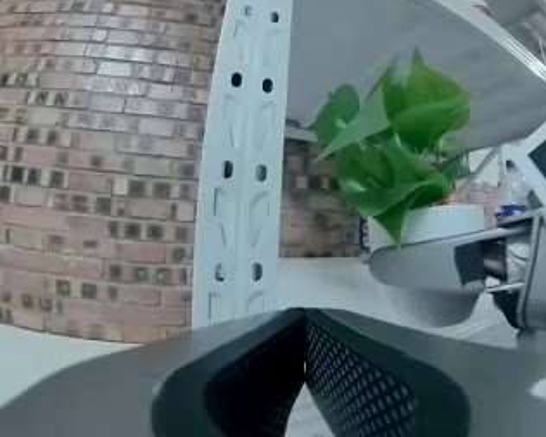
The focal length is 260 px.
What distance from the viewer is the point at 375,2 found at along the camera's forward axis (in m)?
0.264

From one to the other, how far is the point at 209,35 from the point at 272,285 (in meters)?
0.908

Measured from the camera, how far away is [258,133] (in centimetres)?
15.8

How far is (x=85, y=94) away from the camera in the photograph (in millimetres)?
661

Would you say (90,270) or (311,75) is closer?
(311,75)

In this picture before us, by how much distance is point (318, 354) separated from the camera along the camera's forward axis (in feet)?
0.330

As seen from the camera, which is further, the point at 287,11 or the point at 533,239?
the point at 287,11

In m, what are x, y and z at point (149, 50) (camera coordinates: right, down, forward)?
(-0.411, -0.521, 0.704)

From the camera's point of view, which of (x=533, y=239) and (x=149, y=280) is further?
(x=149, y=280)

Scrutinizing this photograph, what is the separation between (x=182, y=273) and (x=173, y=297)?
75 mm

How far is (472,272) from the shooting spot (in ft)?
0.365

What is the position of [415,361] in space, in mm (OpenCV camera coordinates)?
(39, 42, 64)

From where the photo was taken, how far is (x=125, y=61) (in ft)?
2.254

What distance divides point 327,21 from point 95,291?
2.783 feet

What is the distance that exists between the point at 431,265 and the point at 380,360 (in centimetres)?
8.3

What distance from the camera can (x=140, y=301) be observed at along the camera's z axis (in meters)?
0.710

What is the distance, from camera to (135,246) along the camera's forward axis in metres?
0.708
